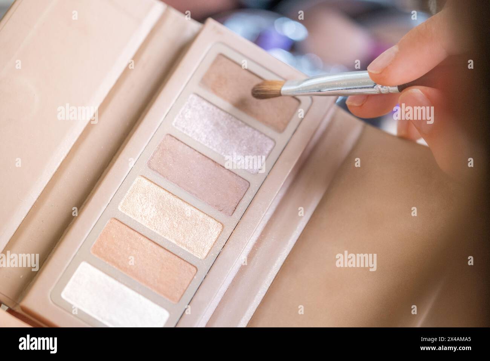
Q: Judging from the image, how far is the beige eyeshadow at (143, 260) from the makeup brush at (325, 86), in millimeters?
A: 84 mm
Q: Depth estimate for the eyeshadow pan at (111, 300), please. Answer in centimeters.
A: 22.0 cm
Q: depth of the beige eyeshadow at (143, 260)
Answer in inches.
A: 8.8 in
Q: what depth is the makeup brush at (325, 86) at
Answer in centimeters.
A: 21.9 cm
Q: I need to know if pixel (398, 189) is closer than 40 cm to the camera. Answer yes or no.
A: yes
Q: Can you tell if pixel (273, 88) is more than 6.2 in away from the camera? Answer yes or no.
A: yes
